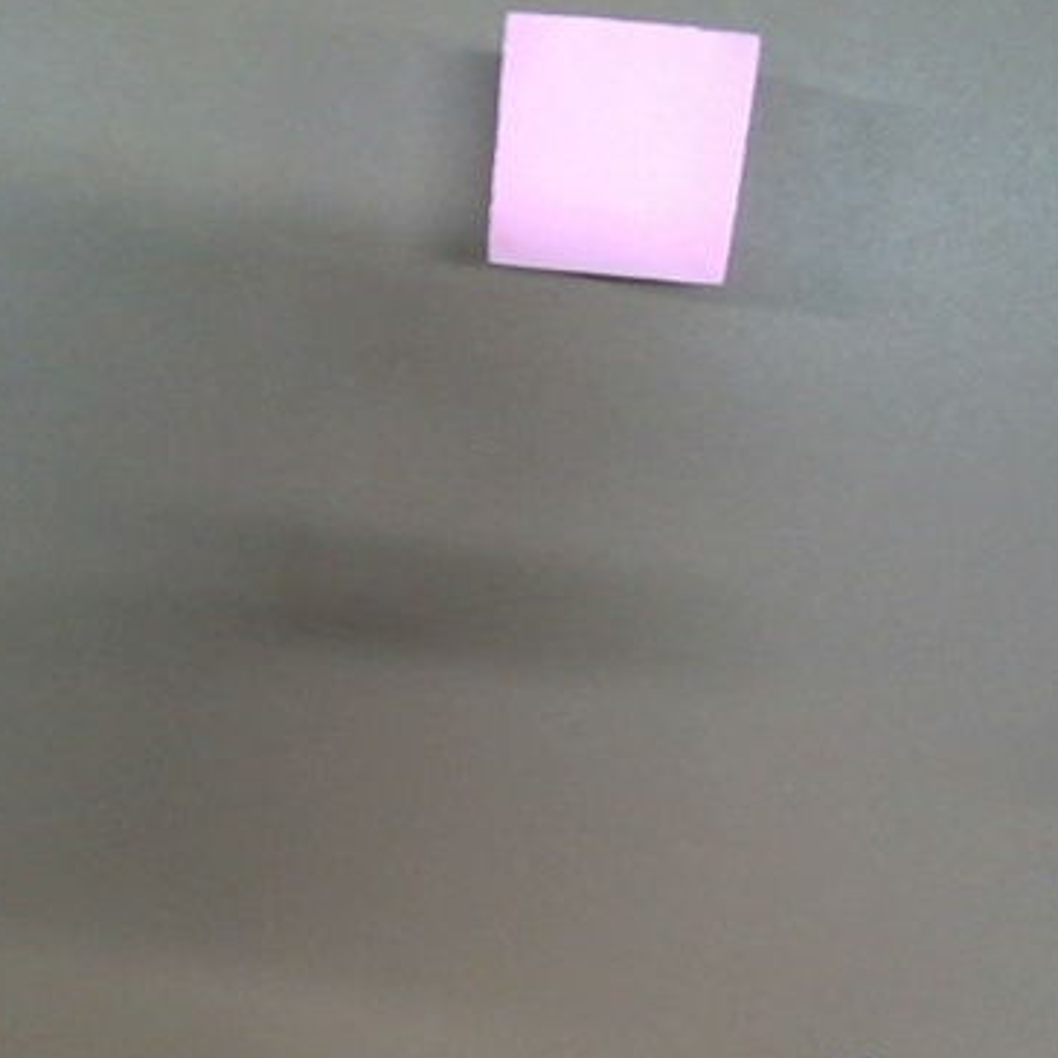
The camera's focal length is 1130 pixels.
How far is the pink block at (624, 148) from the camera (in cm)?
28.5
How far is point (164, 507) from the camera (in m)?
0.381
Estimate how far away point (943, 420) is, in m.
0.353
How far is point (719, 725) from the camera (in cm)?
39.5
